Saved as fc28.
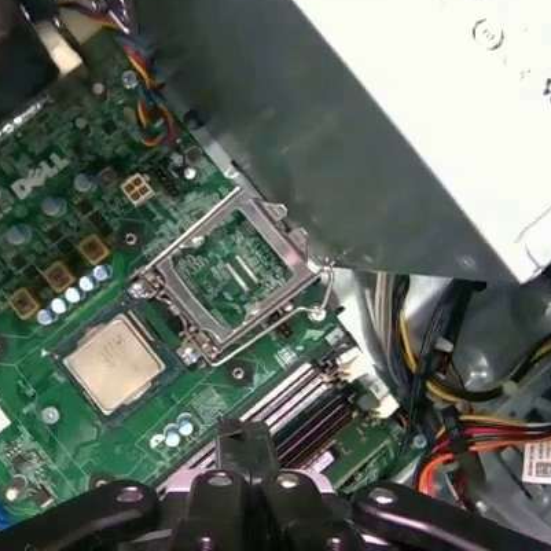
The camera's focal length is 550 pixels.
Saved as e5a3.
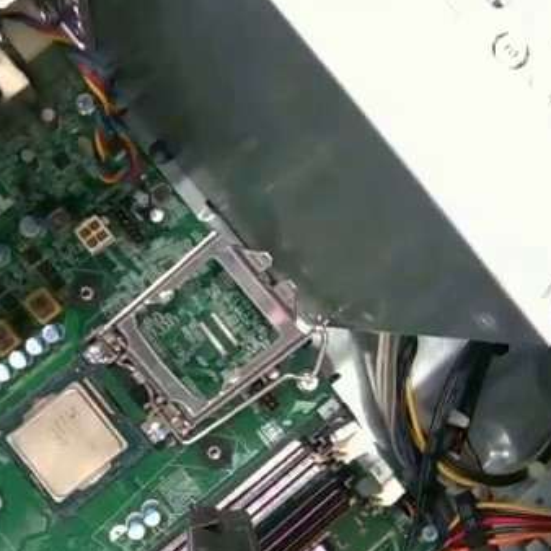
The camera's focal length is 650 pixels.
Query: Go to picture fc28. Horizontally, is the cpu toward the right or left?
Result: left
